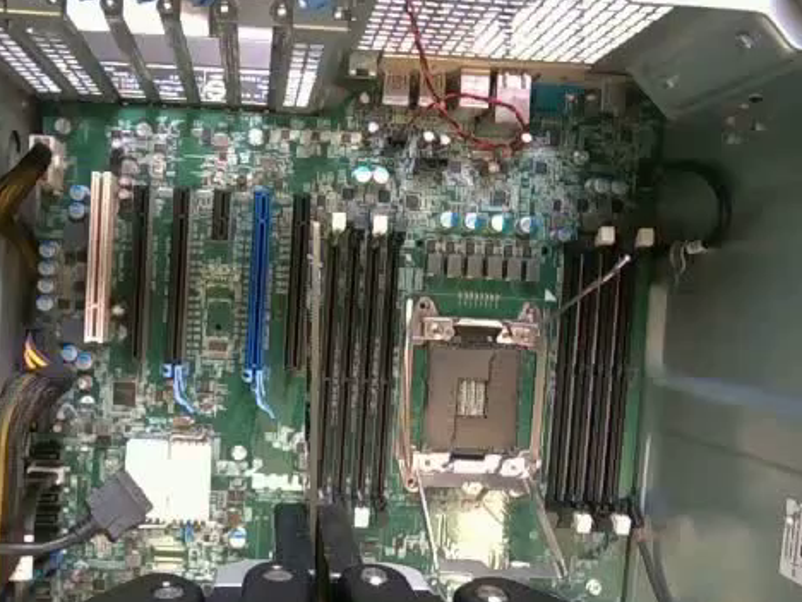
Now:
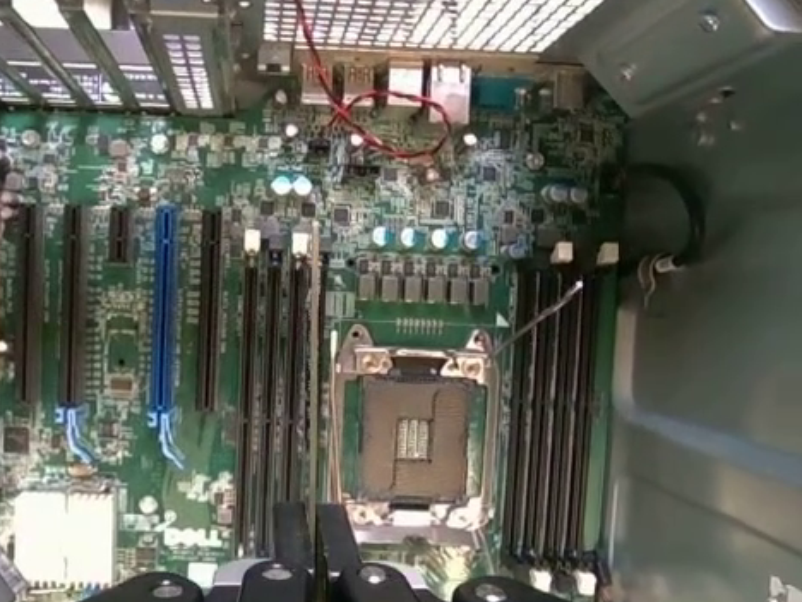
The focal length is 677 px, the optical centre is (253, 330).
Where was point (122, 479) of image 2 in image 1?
[216, 429]
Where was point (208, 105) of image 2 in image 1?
[302, 104]
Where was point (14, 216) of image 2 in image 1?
[128, 198]
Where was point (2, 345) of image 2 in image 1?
[119, 309]
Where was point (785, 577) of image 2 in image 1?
[799, 499]
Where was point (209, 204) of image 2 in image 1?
[298, 190]
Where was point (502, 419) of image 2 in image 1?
[549, 381]
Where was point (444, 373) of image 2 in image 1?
[499, 340]
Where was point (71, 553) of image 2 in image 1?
[172, 493]
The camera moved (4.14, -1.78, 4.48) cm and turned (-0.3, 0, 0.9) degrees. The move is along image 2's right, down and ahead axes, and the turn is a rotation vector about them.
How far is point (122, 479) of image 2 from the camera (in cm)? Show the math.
Match in image 1: (216, 429)
Lens distortion: small
Without the rotation = (216, 429) rotated by (0.3, 0, -0.9) degrees = (218, 426)
Parallax in x = 218 - 122 = 96 px
Pixels from centre = 218 - 253 = -35 px
Depth = (focal length * move right - pixels from centre * move ahead) / parallax = (677 * 4.14 - (-35) * 4.48) / 96 = (2802.78 - (-156.8)) / 96 = 2959.58 / 96 = 30.8 cm
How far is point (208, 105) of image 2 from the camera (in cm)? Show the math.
Match in image 1: (302, 104)
Lens distortion: small
Without the rotation = (302, 104) rotated by (0.3, 0, -0.9) degrees = (298, 99)
Parallax in x = 298 - 208 = 90 px
Pixels from centre = 298 - 253 = 45 px
Depth = (focal length * move right - pixels from centre * move ahead) / parallax = (677 * 4.14 - 45 * 4.48) / 90 = (2802.78 - 201.6) / 90 = 2601.18 / 90 = 28.9 cm
